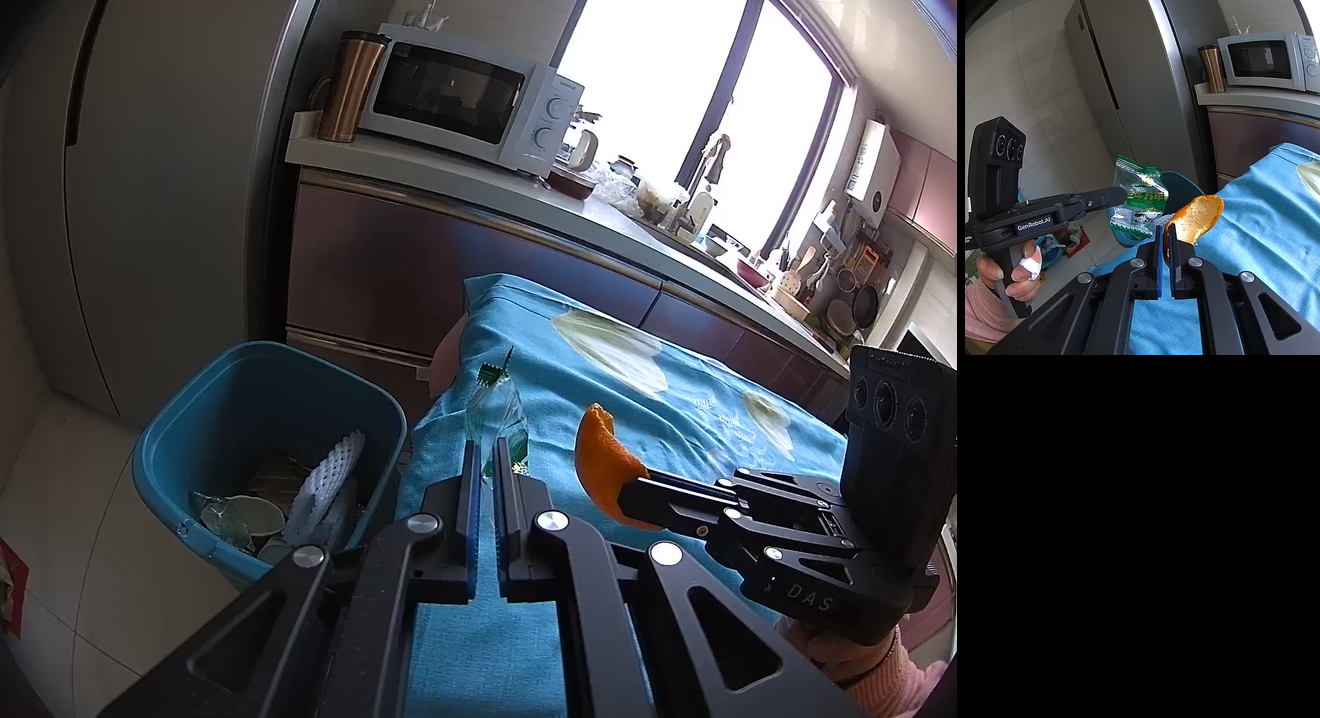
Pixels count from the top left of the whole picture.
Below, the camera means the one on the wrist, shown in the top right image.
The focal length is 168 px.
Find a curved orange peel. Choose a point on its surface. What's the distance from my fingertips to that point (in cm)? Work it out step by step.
Where the fingertips would meet: pixel (1165, 235), depth: about 12.9 cm
Curved orange peel: pixel (1197, 218), depth: about 13.8 cm
Forward = object depth - fingertip depth = 13.8 - 12.9 = 0.9 cm
Right of the fingertips: about 2.7 cm
Down from the fingertips: about -1.2 cm
Straight-line distance = sqrt(forward^2 + right^2 + down^2) = sqrt(0.9^2 + 2.7^2 + (-1.2)^2) = 3.1 cm
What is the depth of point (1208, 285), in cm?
6.2
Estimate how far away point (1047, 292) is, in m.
0.91
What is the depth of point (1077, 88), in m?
1.02
